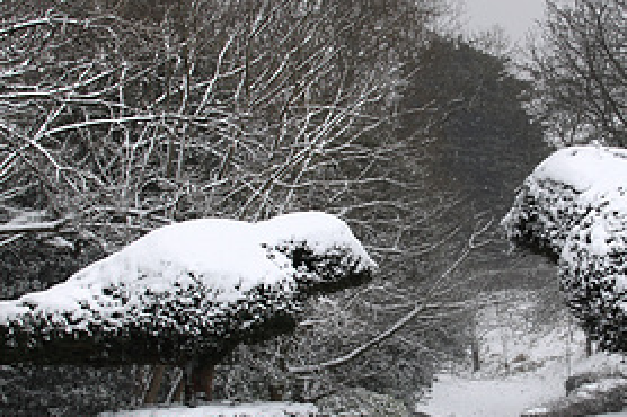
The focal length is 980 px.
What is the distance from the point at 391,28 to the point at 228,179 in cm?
781

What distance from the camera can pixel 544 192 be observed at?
5.74m

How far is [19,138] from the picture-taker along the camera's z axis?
10.1 metres

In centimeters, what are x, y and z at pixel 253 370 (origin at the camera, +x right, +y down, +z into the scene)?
(-83, 228, 1374)

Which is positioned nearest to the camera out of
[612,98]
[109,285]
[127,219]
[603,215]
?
[603,215]

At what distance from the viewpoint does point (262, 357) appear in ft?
44.0

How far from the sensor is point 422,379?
20.2m

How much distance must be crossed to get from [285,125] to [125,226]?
3.14 m

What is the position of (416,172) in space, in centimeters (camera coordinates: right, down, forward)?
(178, -62, 1688)

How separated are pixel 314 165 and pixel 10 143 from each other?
12.9 feet

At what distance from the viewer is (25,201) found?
1434 centimetres

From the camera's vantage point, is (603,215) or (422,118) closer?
(603,215)

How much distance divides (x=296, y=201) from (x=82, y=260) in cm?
296

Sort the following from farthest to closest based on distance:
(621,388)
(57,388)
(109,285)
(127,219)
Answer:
(621,388), (57,388), (127,219), (109,285)

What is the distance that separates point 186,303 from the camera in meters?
5.97

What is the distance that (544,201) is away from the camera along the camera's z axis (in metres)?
5.73

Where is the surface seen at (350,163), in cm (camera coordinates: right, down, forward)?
(64, -75, 1653)

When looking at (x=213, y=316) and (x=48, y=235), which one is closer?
(x=213, y=316)

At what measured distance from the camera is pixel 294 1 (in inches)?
661

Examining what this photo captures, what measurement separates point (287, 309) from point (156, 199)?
683 cm

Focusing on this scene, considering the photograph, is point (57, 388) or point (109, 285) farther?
point (57, 388)

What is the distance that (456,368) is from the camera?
34.4 metres

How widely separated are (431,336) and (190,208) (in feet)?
29.7
